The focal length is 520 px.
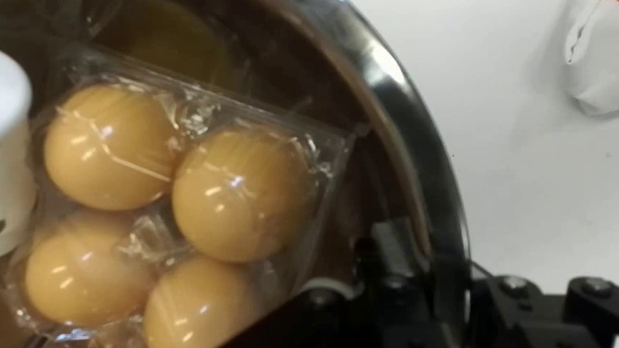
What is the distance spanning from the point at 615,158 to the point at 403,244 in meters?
0.46

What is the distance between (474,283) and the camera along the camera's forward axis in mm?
130

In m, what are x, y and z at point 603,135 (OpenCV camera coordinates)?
(0.289, -0.037, 0.522)

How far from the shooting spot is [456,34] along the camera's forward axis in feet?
1.85

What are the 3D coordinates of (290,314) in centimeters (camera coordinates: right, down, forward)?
(-0.4, 3.1, 11.4)

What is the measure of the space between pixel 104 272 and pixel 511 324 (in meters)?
0.14

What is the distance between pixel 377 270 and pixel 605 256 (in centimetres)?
50.8

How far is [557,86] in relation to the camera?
532mm

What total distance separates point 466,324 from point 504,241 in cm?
51.8

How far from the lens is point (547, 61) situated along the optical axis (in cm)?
53.1

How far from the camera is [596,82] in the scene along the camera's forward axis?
1.620 ft

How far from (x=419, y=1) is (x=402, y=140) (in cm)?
48.1

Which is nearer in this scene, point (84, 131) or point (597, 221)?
point (84, 131)

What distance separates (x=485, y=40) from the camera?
553 millimetres

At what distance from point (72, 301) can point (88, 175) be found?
1.87 inches

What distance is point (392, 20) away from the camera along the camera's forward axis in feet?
1.95

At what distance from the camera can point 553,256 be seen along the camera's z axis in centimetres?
57.4

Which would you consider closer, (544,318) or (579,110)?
(544,318)

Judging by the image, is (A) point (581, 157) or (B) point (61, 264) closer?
(B) point (61, 264)

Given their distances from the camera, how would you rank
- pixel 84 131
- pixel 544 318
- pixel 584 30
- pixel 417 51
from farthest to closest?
1. pixel 417 51
2. pixel 584 30
3. pixel 84 131
4. pixel 544 318

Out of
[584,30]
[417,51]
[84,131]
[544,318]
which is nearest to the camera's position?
[544,318]

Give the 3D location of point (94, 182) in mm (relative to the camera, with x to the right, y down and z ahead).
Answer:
(-71, 3, 173)

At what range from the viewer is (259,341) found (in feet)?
0.34
